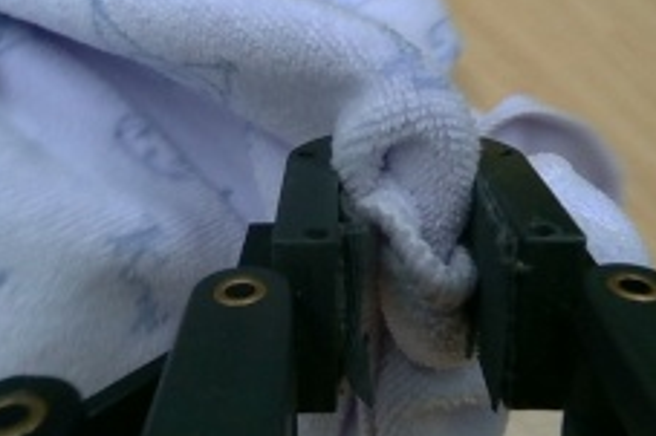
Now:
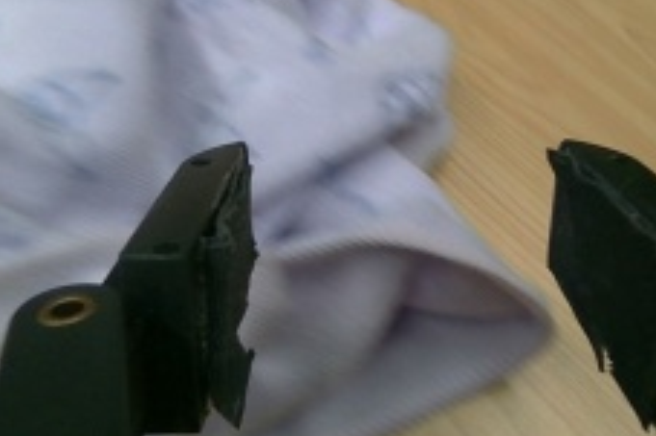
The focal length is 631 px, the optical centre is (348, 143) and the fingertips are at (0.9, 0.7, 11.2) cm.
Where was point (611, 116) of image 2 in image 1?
[590, 120]
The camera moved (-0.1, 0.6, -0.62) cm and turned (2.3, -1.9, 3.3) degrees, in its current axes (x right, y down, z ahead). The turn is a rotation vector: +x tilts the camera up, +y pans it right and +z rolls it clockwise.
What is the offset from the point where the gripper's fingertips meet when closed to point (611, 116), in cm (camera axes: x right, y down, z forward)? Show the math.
In image 1: (590, 120)
Lens distortion: small
Corrected for the turn = (590, 120) rotated by (-2.3, 1.9, -3.3) degrees = (613, 131)
Shift in y = 131 − 116 = 15 px
Pixels from centre = 131 − 143 = -12 px
Depth = (focal length × move down − pixels from centre × move ahead) / shift = (631 × 0.6 − (-12) × (-0.62)) / 15 = (378.6 − 7.44) / 15 = 371.16 / 15 = 24.7 cm
Right of the camera = (x − centre x) × depth / focal length = (611 − 348) × 24.7 / 631 = 10.3 cm
Down from the camera = (y − centre y) × depth / focal length = (116 − 143) × 24.7 / 631 = -1.1 cm
From the fingertips = (right, down, depth) − fingertips = (10.3, -1.1, 24.7) − (0.9, 0.7, 11.2) = (9.4, -1.8, 13.5) cm
If I closed now, would that point be between the fingertips? no
